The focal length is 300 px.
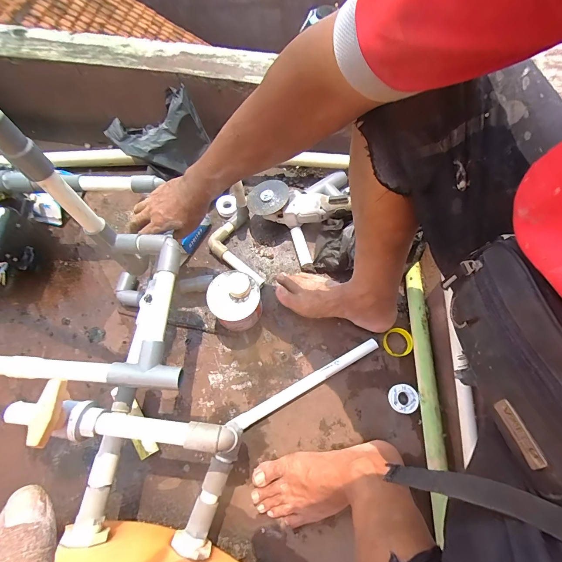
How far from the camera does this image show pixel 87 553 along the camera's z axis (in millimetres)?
380

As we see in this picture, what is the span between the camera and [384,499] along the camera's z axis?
37.9cm

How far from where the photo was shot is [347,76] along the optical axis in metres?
0.26

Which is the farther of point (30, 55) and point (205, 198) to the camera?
point (30, 55)

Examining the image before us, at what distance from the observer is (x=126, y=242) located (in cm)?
49.4

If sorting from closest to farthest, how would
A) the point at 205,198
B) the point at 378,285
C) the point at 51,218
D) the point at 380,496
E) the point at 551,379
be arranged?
the point at 551,379, the point at 380,496, the point at 205,198, the point at 378,285, the point at 51,218

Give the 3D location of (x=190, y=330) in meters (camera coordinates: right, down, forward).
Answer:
(-0.190, 0.103, 0.630)

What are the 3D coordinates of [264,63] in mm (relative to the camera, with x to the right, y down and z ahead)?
(-38, -495, 687)

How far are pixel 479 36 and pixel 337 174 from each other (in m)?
0.54

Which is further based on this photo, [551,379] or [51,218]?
[51,218]

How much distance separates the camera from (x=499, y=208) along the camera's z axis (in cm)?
31.3

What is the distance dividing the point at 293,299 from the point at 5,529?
505 mm

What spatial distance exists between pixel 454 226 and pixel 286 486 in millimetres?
478

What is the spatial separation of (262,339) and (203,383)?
0.14 metres

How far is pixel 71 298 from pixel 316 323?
53.5cm

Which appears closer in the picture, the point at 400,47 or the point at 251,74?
the point at 400,47

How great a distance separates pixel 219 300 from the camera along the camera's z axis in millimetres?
569

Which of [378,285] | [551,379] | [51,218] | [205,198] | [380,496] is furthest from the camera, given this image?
[51,218]

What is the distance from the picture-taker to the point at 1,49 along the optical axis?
677 mm

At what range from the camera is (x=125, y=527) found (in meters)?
0.45

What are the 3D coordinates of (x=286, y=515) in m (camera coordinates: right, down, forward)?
(0.009, 0.392, 0.504)

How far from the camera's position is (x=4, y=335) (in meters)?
0.62

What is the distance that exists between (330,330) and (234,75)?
1.962 ft
